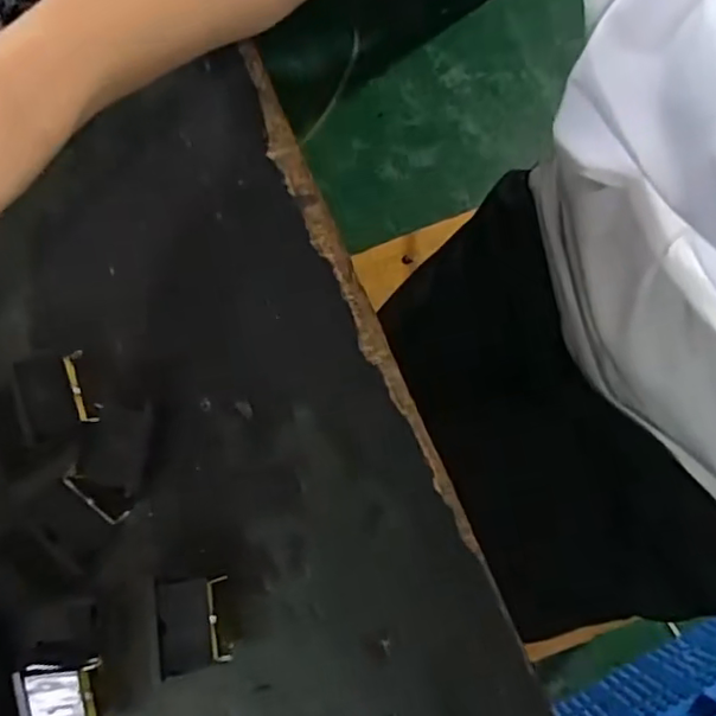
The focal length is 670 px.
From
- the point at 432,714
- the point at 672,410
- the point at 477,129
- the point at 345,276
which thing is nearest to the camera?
the point at 432,714

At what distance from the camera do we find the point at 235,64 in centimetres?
30.3

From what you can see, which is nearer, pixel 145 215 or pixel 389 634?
pixel 389 634

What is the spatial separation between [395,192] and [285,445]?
852 mm

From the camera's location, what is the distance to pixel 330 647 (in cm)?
25.6

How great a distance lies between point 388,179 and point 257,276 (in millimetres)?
827

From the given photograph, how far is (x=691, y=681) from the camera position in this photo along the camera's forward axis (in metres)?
0.747

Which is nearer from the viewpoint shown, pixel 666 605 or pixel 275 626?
pixel 275 626

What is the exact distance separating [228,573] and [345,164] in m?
0.898

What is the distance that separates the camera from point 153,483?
26.9cm

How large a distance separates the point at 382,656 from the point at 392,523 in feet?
0.161

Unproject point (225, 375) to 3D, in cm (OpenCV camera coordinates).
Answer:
(-5.5, 0.7, 27.9)

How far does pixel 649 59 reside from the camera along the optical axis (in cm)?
26.9

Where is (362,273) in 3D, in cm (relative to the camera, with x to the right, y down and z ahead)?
(0.4, -7.5, 59.9)

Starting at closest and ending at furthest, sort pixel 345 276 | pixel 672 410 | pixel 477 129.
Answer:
pixel 345 276
pixel 672 410
pixel 477 129

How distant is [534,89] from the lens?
3.535ft

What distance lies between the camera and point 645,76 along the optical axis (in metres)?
0.275

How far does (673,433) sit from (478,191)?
730 mm

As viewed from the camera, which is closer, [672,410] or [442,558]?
[442,558]

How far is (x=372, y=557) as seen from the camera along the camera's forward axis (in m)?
0.263

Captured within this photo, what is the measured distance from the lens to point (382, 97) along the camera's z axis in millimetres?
1112

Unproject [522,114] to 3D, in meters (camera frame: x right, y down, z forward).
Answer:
(0.260, -0.385, 1.067)

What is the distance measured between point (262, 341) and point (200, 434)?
0.045 metres
